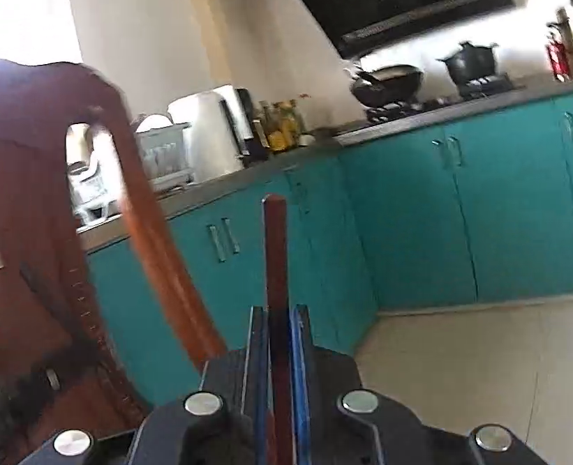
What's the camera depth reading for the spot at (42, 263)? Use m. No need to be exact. 0.3 metres
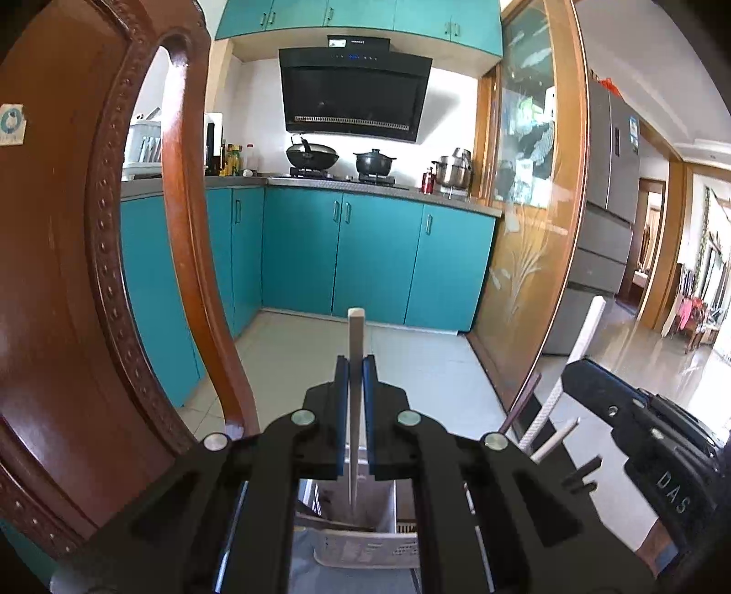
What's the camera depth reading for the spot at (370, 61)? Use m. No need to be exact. 1.2 metres
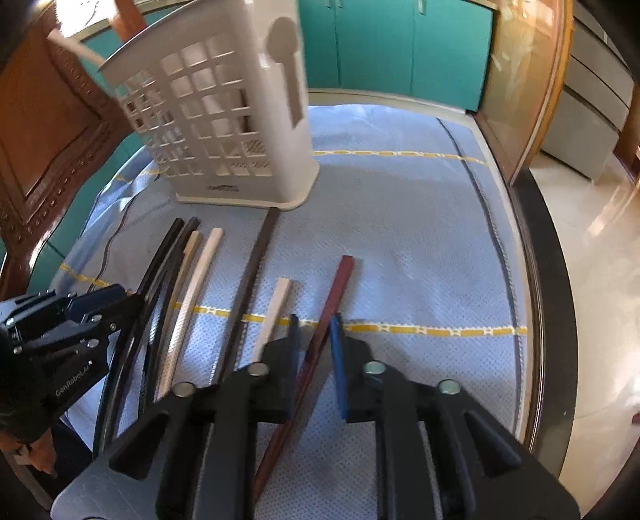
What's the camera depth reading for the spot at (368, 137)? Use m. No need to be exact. 0.2 metres
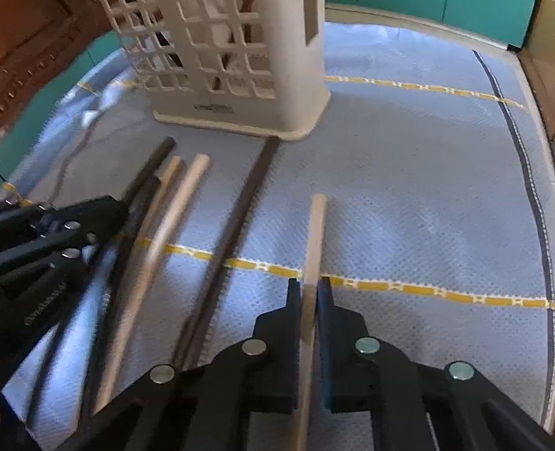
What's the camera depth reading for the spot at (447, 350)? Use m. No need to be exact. 0.1 metres
